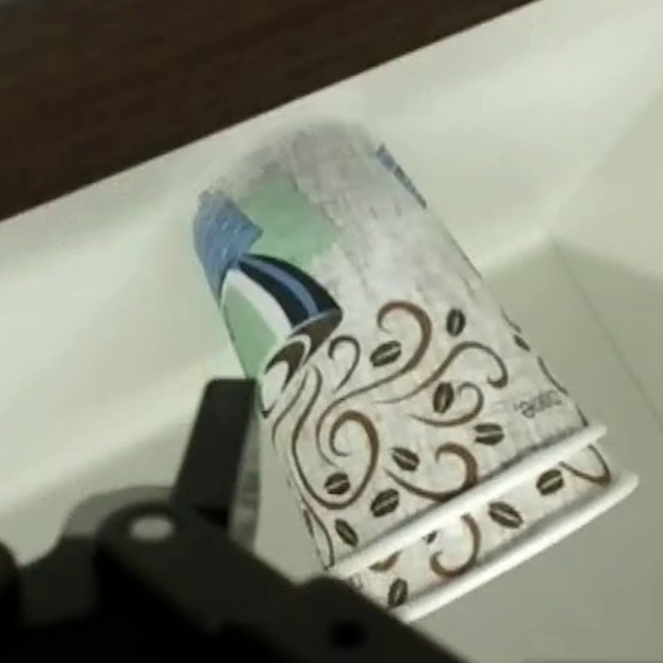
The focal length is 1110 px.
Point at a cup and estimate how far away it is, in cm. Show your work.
Position in the image: (496, 523)
Edge pixels: (243, 159), (507, 569)
Span in the image = √((507 - 243)² + (569 - 159)²) = 488 px
Actual span ≈ 12.5 cm
Distance from the camera = focal length · actual span / span in the image = 1110 · 12.5 / 488 = 28.4 cm
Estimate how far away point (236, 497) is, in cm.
12.7
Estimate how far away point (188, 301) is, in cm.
41.0
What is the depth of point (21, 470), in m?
0.522
